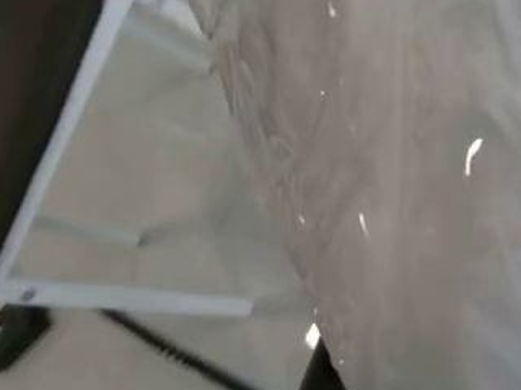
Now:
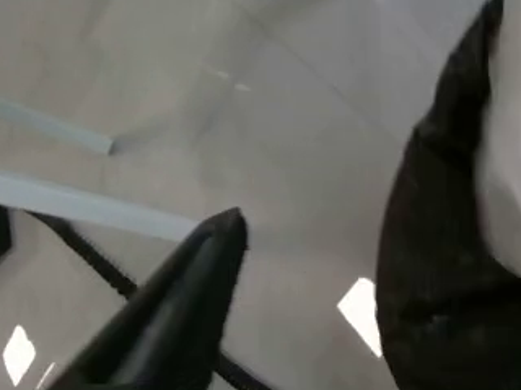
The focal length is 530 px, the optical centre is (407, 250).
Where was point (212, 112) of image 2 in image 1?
[227, 212]
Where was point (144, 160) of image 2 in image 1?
[171, 250]
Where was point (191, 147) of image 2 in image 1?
[212, 239]
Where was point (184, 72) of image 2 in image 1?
[199, 178]
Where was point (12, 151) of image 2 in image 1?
[43, 242]
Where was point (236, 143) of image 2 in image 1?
[251, 237]
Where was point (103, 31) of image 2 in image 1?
[120, 139]
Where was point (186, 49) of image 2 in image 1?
[199, 159]
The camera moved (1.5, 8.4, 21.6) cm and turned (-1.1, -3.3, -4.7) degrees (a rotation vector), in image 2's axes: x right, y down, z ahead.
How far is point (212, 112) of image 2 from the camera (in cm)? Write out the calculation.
In image 1: (227, 212)
Lens distortion: small
Corrected for the turn = (227, 212) rotated by (1.1, 3.3, 4.7) degrees = (264, 189)
Parallax in y = 189 − 112 = 77 px
Pixels from centre = 189 − 250 = -61 px
Depth = (focal length × move down − pixels from centre × move ahead) ÷ parallax = (530 × 8.4 − (-61) × 21.6) ÷ 77 = (4452 − (-1317.6)) ÷ 77 = 5769.6 ÷ 77 = 74.9 cm
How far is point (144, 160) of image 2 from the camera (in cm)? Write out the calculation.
In image 1: (171, 250)
Lens distortion: small
Corrected for the turn = (171, 250) rotated by (1.1, 3.3, 4.7) degrees = (208, 222)
Parallax in x = 208 − 144 = 64 px
Pixels from centre = 208 − 407 = -199 px
Depth = (focal length × move right − pixels from centre × move ahead) ÷ parallax = (530 × 1.5 − (-199) × 21.6) ÷ 64 = (795 − (-4298.4)) ÷ 64 = 5093.4 ÷ 64 = 79.6 cm
